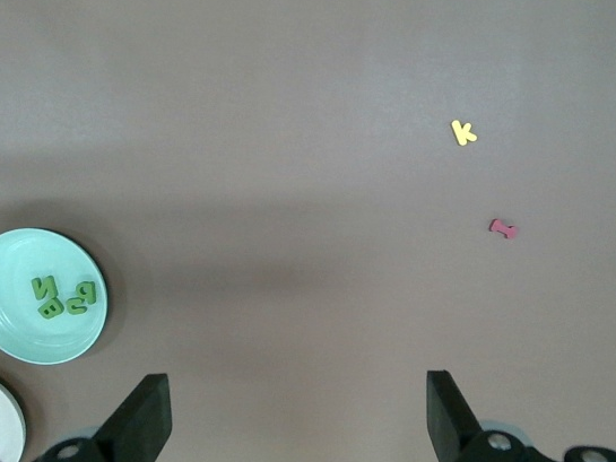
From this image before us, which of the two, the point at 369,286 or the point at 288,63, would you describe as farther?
the point at 369,286

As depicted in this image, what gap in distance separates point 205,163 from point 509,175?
401 mm

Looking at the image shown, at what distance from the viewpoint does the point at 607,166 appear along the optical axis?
538 mm

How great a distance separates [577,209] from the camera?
0.552m

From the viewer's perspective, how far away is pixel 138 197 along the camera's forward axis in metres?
0.610

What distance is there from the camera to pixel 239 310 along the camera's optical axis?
0.627 m

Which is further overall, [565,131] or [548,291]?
[548,291]

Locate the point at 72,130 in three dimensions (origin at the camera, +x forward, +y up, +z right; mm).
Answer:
(602, 137, -319)

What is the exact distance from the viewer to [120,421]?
0.120m

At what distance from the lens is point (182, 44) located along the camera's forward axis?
0.565 m

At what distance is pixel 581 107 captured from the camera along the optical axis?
0.527 m

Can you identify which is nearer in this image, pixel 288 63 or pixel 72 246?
pixel 288 63

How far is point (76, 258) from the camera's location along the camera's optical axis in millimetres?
628

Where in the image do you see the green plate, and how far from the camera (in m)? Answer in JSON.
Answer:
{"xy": [9, 273], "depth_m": 0.643}

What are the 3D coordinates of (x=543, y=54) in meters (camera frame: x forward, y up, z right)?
(0.521, 0.219, 0.292)

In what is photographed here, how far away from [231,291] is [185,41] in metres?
0.340

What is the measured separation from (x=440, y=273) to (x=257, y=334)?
0.271 metres

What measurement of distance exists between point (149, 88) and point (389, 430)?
586mm
